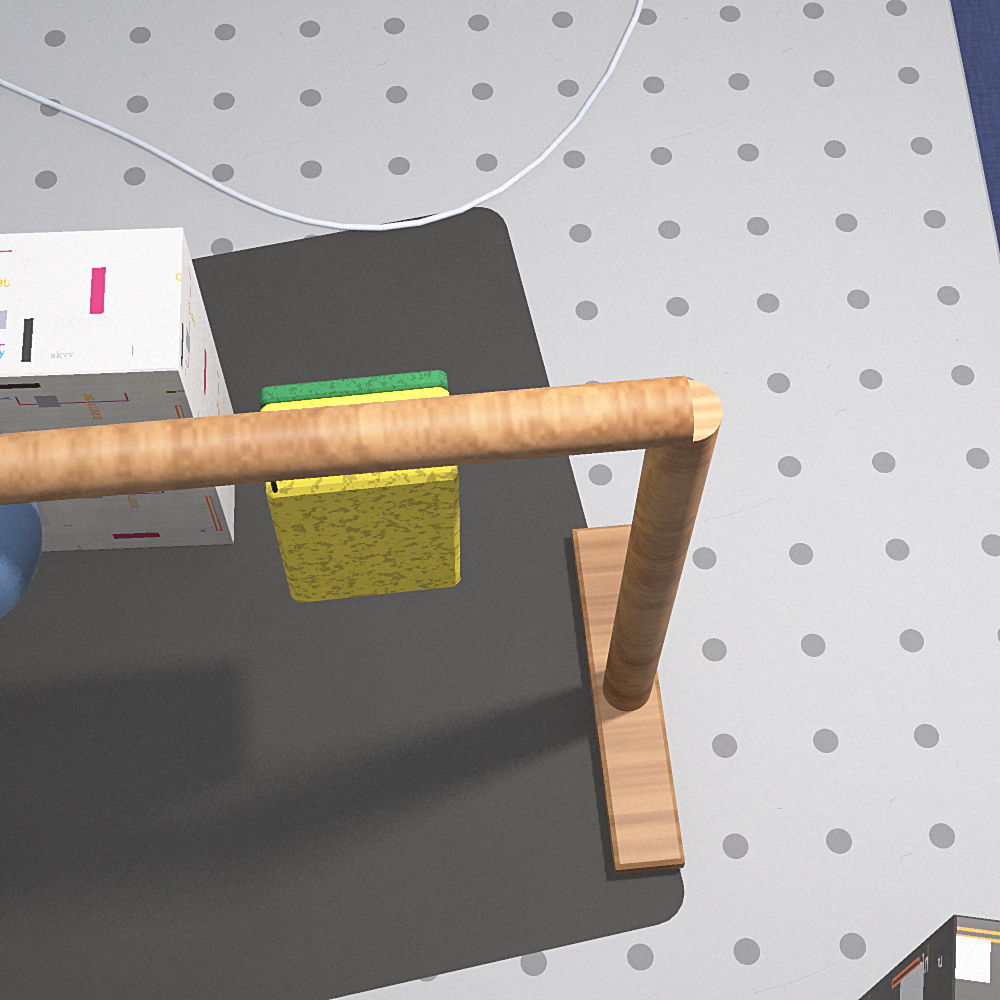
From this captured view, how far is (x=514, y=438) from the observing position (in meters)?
0.550

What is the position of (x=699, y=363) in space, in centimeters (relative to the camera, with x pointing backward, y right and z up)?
(-88.8, 9.8, 6.7)

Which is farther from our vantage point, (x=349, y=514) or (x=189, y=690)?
(x=189, y=690)

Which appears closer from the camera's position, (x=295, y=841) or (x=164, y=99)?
(x=295, y=841)

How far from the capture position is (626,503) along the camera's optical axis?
85.6cm

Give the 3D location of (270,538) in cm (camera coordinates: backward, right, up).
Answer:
(-84.7, -10.8, -1.8)

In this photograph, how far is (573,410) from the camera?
0.550 metres

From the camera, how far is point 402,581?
0.662 metres

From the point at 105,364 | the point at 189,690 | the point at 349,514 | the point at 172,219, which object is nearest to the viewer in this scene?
the point at 349,514

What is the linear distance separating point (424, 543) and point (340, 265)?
12.29 inches

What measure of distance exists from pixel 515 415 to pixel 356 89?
1.498ft

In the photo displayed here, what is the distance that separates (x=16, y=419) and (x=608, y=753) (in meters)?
0.289

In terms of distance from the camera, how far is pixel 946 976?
570 mm

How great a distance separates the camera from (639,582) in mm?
667

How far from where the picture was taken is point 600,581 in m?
0.826

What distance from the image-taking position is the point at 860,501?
857 mm

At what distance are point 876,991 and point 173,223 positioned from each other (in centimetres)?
50.8
